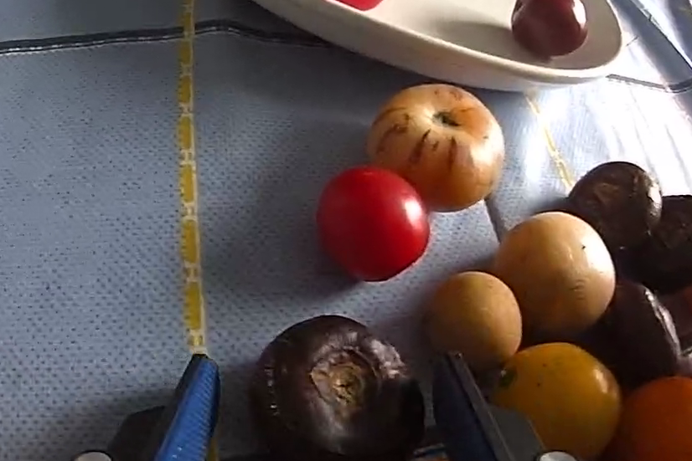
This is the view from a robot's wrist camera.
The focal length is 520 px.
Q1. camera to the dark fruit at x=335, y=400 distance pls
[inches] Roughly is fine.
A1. I'd estimate 4 inches.

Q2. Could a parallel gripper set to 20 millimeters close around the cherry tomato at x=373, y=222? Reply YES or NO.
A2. NO.

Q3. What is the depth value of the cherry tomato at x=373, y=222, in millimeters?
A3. It's 136 millimeters away.

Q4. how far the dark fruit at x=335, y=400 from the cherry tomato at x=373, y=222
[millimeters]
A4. My estimate is 48 millimeters.

